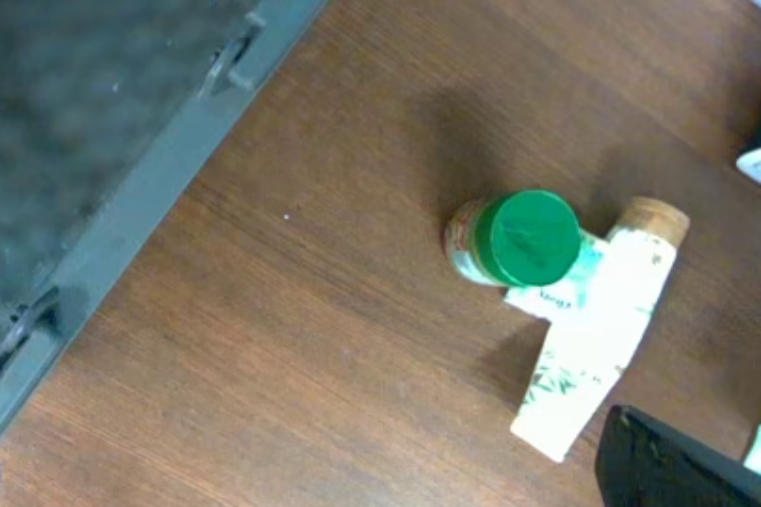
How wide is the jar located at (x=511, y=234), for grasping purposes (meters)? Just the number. 0.060
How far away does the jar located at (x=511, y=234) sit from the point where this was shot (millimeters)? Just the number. 406
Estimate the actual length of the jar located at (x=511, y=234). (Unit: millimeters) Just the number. 95
